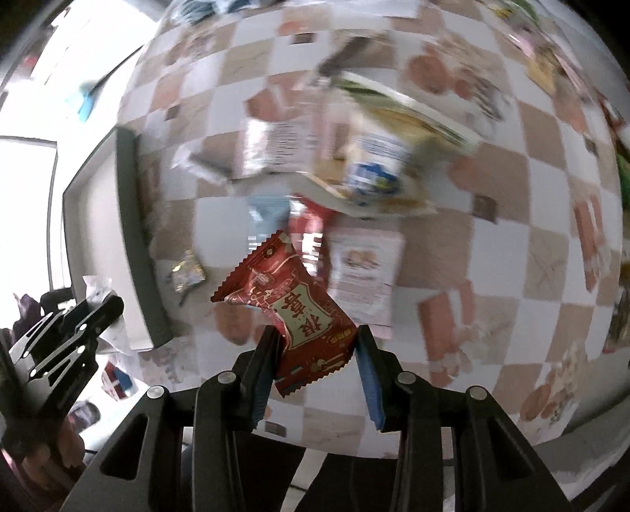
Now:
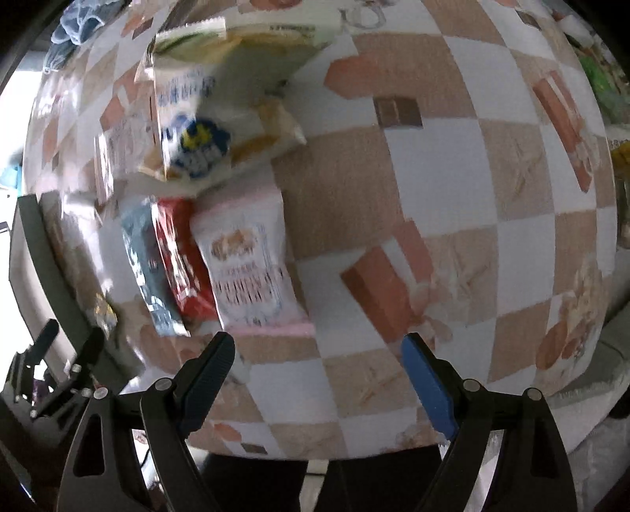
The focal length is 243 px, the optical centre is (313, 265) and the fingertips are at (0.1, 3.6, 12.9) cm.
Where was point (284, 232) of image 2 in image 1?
[399, 264]
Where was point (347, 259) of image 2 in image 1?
[425, 295]
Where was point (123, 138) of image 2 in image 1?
[284, 138]
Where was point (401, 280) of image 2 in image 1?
[452, 319]
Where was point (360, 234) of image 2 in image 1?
[438, 281]
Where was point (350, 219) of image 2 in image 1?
[436, 269]
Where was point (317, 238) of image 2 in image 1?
[412, 275]
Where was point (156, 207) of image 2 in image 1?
[303, 208]
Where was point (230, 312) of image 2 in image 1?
[337, 306]
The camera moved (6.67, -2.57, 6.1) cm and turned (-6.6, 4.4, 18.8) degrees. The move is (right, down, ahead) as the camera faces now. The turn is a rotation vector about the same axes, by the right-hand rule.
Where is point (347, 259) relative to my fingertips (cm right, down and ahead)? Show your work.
Same point in image 1: (425, 295)
Lens distortion: too large to triangulate
Depth by eye ≈ 15.7 cm
Right of the camera = (x - centre x) · depth / focal length = (347 - 313) · 15.7 / 243 = 2.2 cm
Down from the camera = (y - centre y) · depth / focal length = (259 - 265) · 15.7 / 243 = -0.4 cm
From the fingertips = (right, down, depth) - fingertips = (2.2, -0.4, 15.7) - (0.1, 3.6, 12.9) = (2.1, -4.0, 2.8) cm
Between the fingers? no
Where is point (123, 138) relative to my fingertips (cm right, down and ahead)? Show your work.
Same point in image 1: (284, 138)
Lens distortion: too large to triangulate
Depth by eye ≈ 13.9 cm
Right of the camera ≈ -16.5 cm
Down from the camera ≈ -11.0 cm
From the fingertips = (right, down, depth) - fingertips = (-16.5, -11.0, 13.9) - (0.1, 3.6, 12.9) = (-16.6, -14.6, 1.0) cm
Between the fingers? no
